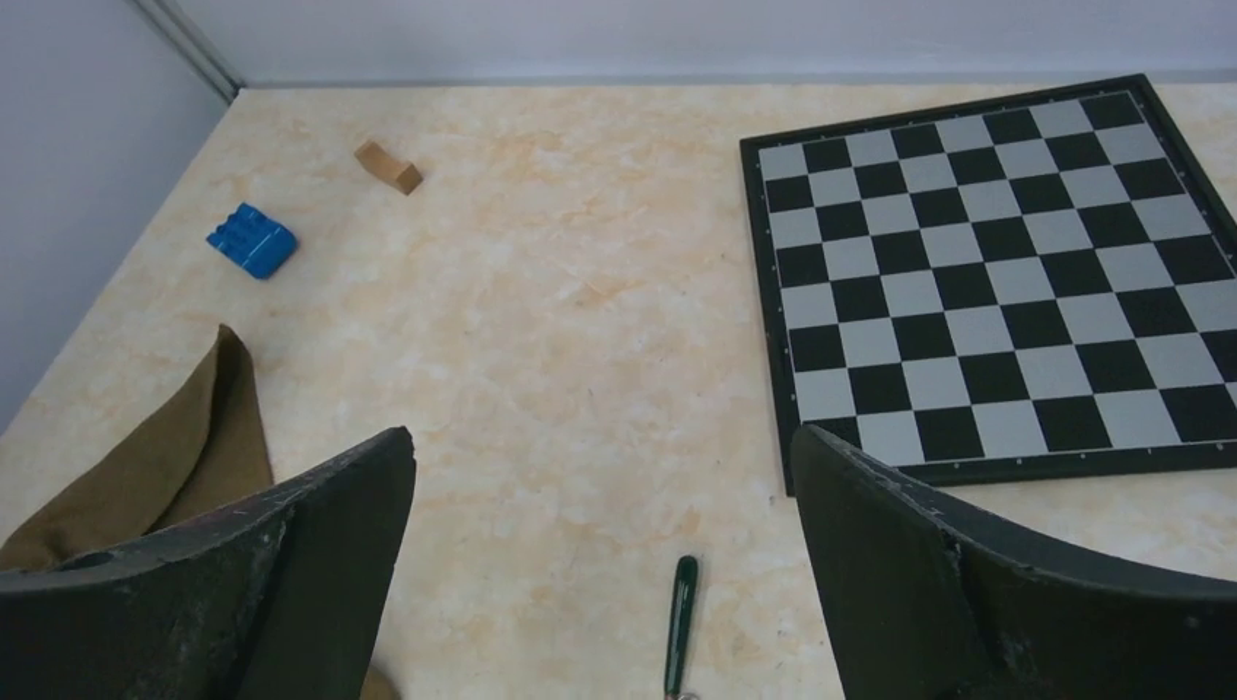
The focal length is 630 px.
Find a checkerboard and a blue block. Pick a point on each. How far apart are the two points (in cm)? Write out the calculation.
Checkerboard: at (994, 236), depth ≈ 45.4 cm
Blue block: at (251, 236), depth ≈ 61.3 cm
Offset in the image plane ≈ 63.3 cm
Depth offset = 61.3 − 45.4 = 15.9 cm
Straight-line distance = √(offset in the image plane² + depth offset²) = √(63.3² + 15.9²) = 65.3 cm
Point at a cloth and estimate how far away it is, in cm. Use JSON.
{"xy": [187, 465], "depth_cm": 54.1}
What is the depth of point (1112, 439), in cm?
37.6
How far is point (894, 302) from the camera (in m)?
0.45
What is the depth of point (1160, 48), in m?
0.51
